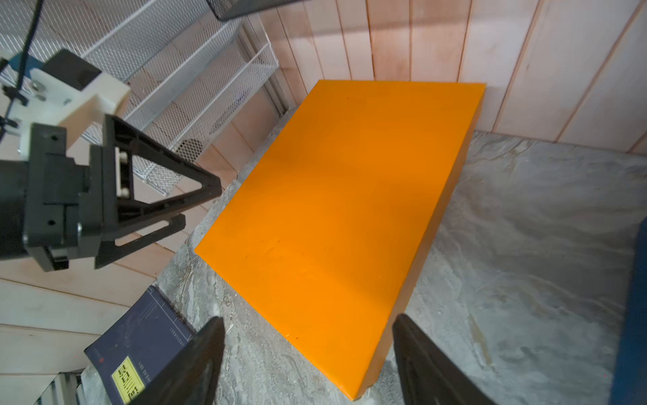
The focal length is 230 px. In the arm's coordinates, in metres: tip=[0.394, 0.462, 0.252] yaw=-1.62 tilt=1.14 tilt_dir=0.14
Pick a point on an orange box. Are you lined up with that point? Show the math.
Orange box: at (317, 241)
Spot straight below the gripper: (365, 354)
Error right in the picture ≈ -0.039 m
Error up in the picture ≈ 0.098 m
Picture right, in the arm's axes = (cos(yaw), sin(yaw)) = (cos(-1.62), sin(-1.62)) = (-0.049, -0.999)
Picture up, in the arm's axes = (-sin(yaw), cos(yaw)) = (0.999, -0.049)
Move = error right × picture right + error up × picture up = -0.039 × (-0.049, -0.999) + 0.098 × (0.999, -0.049) = (0.100, 0.034) m
Goal = tip + move = (0.394, 0.462) + (0.100, 0.034) = (0.494, 0.496) m
Distance to move = √(0.100² + 0.034²) = 0.106 m
Lined up (within 0.02 m)? 0.106 ≥ 0.02, so no
